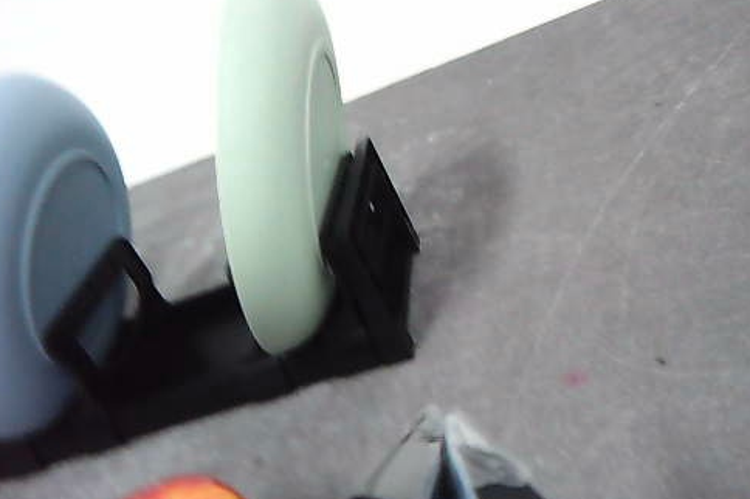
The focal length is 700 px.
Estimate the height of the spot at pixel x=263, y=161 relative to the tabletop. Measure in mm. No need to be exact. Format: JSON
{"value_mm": 131}
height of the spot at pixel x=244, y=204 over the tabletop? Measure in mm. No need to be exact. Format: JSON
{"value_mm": 121}
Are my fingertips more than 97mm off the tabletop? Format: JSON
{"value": true}
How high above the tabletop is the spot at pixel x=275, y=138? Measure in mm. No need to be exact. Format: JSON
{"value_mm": 135}
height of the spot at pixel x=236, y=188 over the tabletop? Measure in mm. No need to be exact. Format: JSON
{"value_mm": 128}
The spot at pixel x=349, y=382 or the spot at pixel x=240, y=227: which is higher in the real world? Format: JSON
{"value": "spot at pixel x=240, y=227"}
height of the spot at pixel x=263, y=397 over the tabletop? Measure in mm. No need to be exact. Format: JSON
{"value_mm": 0}
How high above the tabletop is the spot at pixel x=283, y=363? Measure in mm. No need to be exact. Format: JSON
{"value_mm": 19}
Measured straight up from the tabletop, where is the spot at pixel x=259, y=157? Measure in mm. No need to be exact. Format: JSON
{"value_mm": 133}
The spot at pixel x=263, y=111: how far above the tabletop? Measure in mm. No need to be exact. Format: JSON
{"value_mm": 146}
